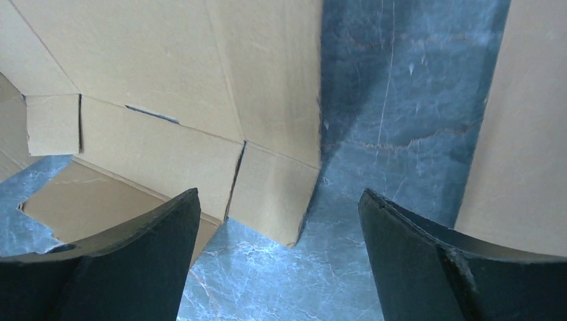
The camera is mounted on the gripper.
Along the horizontal axis, is the box at pixel [168, 86] right of the end effector?
No
To get to the cardboard at pixel [513, 215], must the box at pixel [168, 86] move right or left in the picture?
right
In the image, should the box at pixel [168, 86] move up or down to reach the cardboard at pixel [513, 215]?
down
